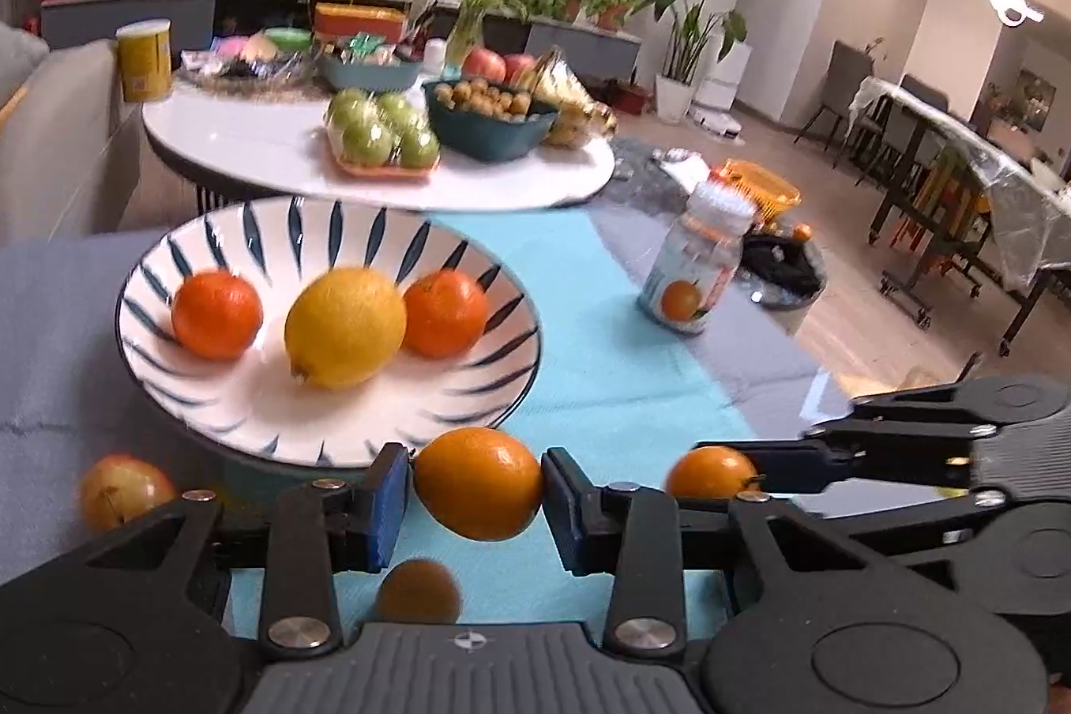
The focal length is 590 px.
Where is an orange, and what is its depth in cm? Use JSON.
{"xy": [479, 482], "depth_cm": 14.1}
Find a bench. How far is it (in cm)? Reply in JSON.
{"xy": [36, 362], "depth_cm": 21.8}
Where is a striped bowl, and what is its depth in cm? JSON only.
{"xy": [155, 362], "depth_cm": 21.1}
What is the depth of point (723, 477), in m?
0.176
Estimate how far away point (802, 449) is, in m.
0.177
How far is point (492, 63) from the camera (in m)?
1.044
